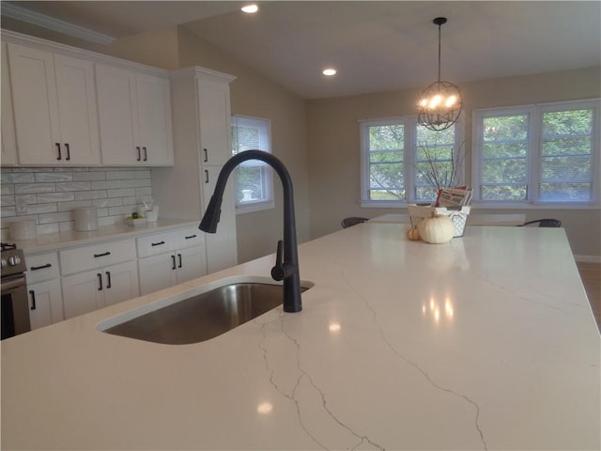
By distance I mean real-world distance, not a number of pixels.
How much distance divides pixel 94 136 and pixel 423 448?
11.2ft

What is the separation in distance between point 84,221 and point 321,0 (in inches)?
112

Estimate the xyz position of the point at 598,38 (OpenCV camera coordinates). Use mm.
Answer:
(3179, -1998, 4656)

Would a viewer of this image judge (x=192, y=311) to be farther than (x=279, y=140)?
No

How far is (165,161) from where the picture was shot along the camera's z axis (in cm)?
404

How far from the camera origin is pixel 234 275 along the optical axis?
1655 millimetres

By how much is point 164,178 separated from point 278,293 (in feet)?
9.70

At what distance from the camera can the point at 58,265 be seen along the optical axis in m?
2.80

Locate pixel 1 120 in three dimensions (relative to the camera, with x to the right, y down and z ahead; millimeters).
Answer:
(-1892, -662, 2762)

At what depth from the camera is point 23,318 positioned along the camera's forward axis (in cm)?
246

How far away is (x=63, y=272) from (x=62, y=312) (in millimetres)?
258

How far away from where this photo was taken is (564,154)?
572 centimetres

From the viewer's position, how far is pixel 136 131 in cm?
374

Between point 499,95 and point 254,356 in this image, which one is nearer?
point 254,356

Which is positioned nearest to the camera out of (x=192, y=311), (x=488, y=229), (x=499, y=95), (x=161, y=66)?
(x=192, y=311)

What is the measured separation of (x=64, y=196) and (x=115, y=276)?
842mm

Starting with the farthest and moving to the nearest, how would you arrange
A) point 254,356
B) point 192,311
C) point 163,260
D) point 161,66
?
1. point 161,66
2. point 163,260
3. point 192,311
4. point 254,356

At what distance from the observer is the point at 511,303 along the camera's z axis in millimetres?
1245

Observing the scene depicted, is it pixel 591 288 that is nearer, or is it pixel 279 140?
pixel 591 288

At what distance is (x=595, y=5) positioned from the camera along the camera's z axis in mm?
3955

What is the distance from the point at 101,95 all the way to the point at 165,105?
69cm

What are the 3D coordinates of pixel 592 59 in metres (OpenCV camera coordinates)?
(3.49, -1.99, 5.23)

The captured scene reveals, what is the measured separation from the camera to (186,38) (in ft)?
15.4
